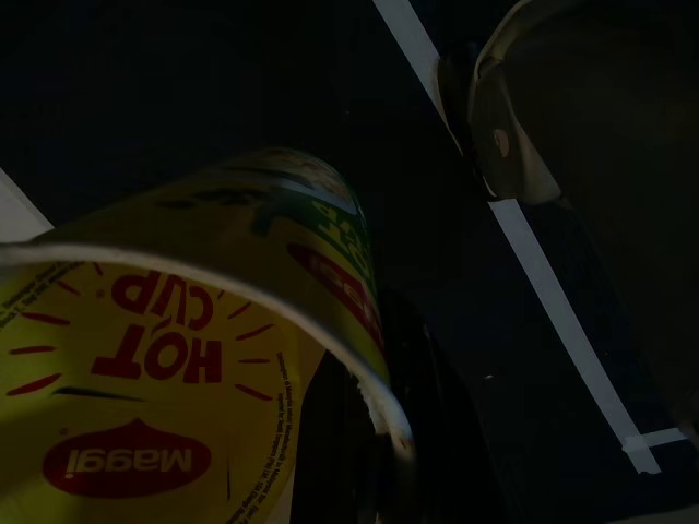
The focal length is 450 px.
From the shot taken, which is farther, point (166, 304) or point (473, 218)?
point (473, 218)

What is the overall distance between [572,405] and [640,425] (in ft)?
0.389

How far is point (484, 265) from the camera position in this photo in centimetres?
63.4

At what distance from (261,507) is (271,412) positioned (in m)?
0.022

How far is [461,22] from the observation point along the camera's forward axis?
20.24 inches

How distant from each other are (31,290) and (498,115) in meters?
0.212

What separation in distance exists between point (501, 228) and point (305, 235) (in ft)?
1.902

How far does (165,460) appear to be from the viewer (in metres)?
0.103

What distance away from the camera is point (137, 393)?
0.109 m

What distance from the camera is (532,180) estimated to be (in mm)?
226

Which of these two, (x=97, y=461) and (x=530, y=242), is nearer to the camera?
(x=97, y=461)

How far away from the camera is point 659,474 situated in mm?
762

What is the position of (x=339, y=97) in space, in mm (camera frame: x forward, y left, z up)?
(565, 19, 209)

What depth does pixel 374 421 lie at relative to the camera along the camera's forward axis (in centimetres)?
6.4

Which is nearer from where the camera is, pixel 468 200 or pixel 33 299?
pixel 33 299

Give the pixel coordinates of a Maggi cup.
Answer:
(176, 361)

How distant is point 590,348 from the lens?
671mm

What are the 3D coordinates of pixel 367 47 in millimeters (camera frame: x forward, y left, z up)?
(535, -16, 260)
